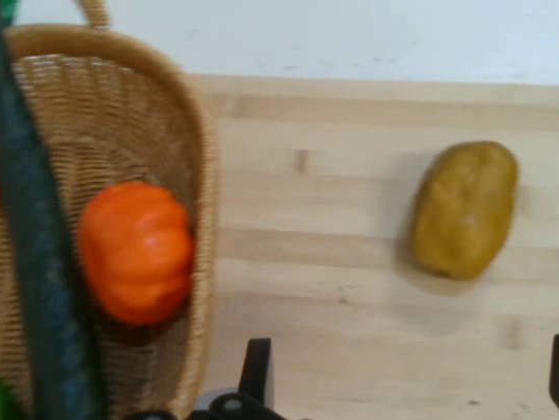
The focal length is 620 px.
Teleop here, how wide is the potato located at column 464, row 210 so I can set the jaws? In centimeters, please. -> About 5.8 centimeters across.
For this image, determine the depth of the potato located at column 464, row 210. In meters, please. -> It's roughly 0.365 meters from the lens.
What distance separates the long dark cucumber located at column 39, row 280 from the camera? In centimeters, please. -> Estimated at 36.0 centimeters.
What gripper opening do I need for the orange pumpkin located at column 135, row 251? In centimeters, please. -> Around 6.8 centimeters, I'd say.
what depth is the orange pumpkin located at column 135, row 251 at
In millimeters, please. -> The orange pumpkin located at column 135, row 251 sits about 340 millimeters away.
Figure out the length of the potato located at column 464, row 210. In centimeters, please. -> Roughly 8.7 centimeters.
